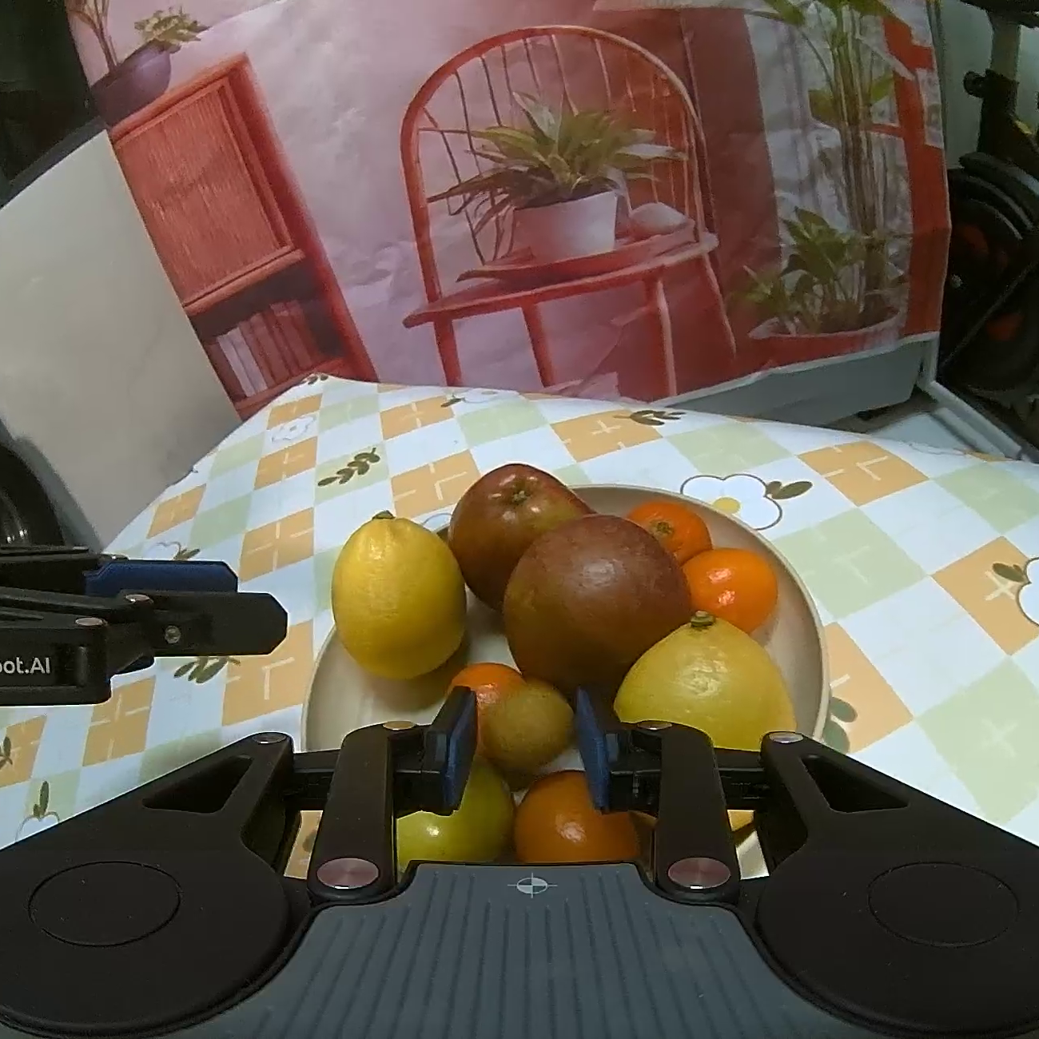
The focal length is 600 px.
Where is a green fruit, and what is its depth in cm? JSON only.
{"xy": [532, 723], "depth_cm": 17.6}
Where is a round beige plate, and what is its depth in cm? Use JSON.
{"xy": [345, 698], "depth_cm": 24.0}
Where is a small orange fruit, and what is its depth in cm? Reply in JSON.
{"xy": [559, 824], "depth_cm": 15.7}
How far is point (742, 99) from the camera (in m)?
0.619
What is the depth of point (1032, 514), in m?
0.228
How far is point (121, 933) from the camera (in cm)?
3.8
